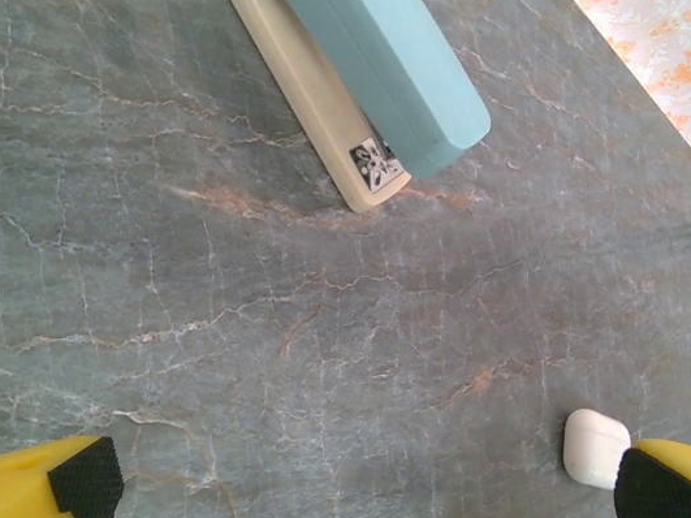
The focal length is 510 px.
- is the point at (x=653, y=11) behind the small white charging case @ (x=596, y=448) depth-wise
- Yes.
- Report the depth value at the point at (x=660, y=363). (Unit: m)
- Approx. 0.425 m.
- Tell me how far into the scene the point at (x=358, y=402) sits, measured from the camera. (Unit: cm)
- Approx. 22.1 cm.
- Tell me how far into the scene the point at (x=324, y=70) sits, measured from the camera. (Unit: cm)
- Approx. 21.6 cm.
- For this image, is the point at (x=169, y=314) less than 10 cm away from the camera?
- No.
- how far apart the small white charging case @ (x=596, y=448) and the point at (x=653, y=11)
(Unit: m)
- Approx. 0.409 m.
